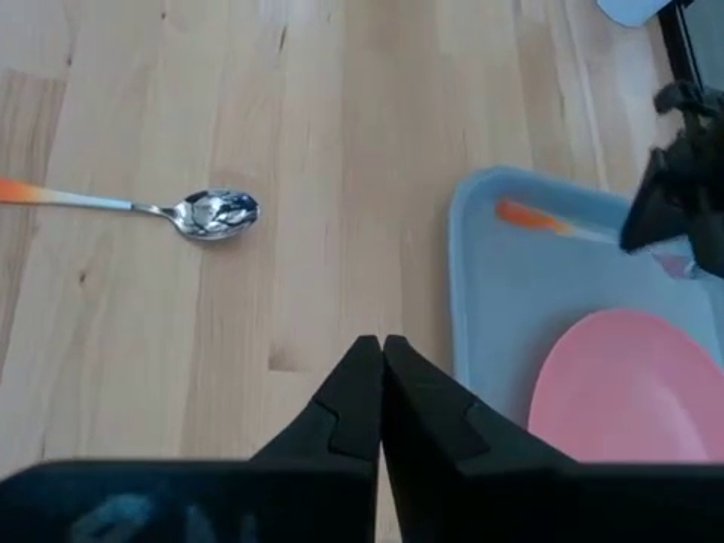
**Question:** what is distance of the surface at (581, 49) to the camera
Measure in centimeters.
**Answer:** 53.3

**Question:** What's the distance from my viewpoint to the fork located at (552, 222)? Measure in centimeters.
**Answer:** 44.0

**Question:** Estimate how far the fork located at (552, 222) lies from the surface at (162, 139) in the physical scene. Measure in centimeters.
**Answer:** 32.8

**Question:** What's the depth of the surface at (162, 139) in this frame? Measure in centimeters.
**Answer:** 31.3

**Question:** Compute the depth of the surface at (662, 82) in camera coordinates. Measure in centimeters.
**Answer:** 58.1

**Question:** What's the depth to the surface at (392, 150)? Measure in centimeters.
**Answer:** 39.0

